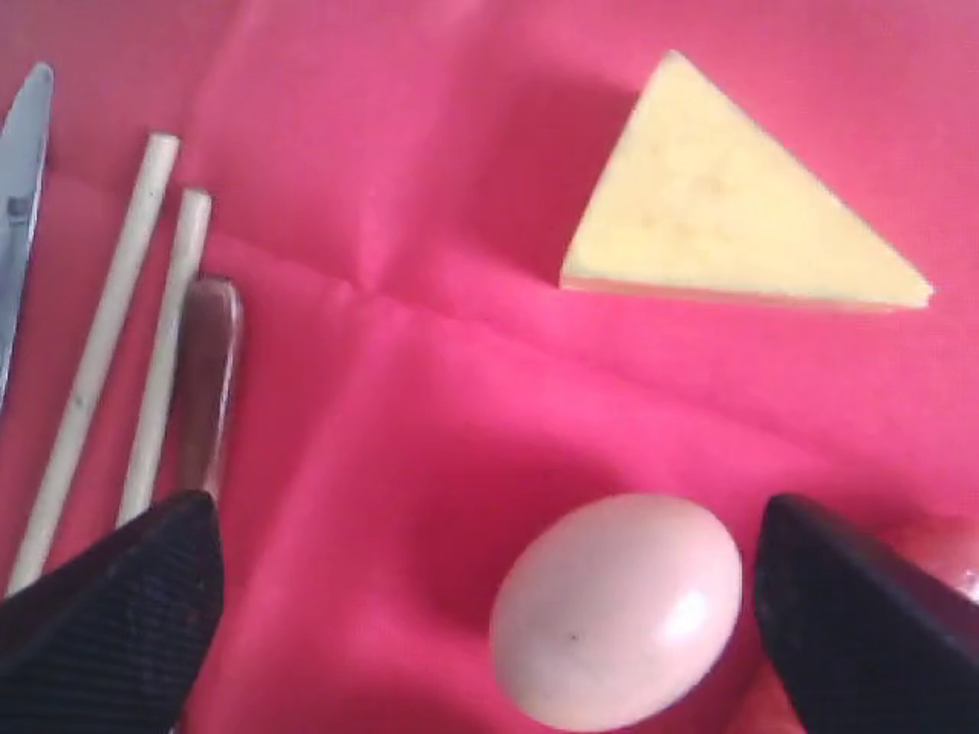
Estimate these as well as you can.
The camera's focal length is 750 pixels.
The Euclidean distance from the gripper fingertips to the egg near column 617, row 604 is 3.7 cm.
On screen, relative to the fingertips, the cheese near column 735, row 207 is higher.
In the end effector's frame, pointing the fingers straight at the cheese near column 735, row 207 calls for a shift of 4.6 cm right and 4.6 cm up.
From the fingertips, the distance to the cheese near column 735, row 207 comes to 7.8 cm.
